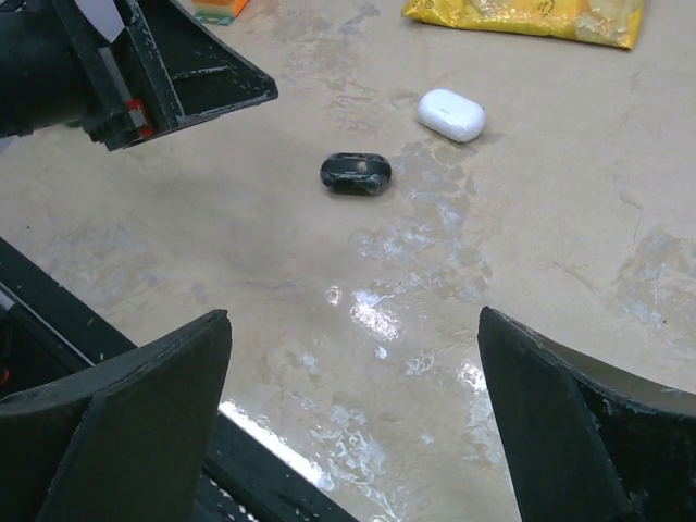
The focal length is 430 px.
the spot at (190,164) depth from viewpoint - 469 mm
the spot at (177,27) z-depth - 228 mm
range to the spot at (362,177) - 379 mm
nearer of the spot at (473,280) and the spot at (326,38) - The spot at (473,280)
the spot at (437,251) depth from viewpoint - 359 mm
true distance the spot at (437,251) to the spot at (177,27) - 240 mm
